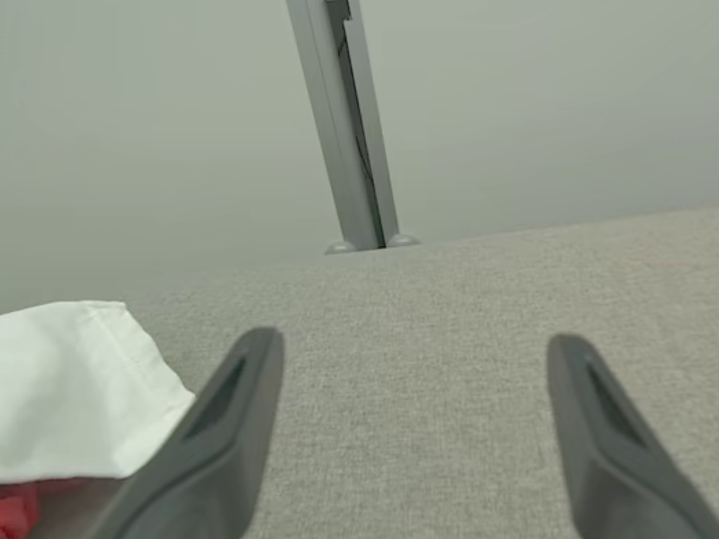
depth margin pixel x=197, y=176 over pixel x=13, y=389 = 48.0 cm
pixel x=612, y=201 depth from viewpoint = 67.1 cm
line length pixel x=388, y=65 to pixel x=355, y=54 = 3.3 cm
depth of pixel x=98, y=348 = 28.9 cm
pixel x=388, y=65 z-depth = 64.5 cm
